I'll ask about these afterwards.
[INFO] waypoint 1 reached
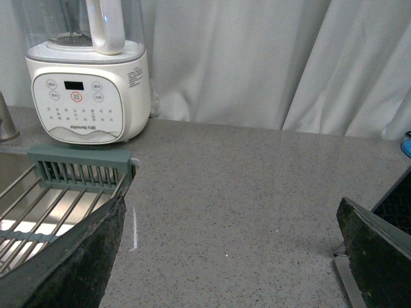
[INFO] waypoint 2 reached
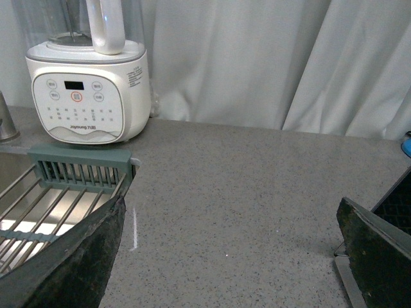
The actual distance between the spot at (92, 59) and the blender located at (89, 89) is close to five centimetres.
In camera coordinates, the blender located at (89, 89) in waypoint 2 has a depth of forty-four centimetres.
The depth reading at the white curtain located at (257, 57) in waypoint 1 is fifty-five centimetres.
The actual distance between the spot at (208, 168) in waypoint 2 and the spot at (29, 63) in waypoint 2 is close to thirty-six centimetres.
